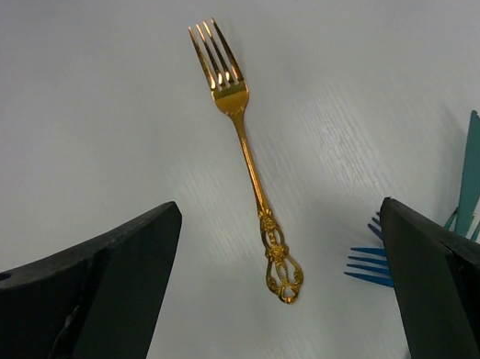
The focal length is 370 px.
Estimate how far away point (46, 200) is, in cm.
27.9
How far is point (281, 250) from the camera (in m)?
0.25
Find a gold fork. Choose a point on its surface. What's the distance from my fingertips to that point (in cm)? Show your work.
Where the fingertips would meet: pixel (279, 207), depth ≈ 14.9 cm
Gold fork: pixel (230, 93), depth ≈ 26.4 cm
Forward = object depth - fingertip depth = 26.4 - 14.9 = 11.5 cm
Right of the fingertips ≈ -4.0 cm
Down from the fingertips ≈ -6.8 cm
Distance = sqrt(forward^2 + right^2 + down^2) = sqrt(11.5^2 + (-4.0)^2 + (-6.8)^2) = 13.9 cm
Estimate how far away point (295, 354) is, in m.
0.24
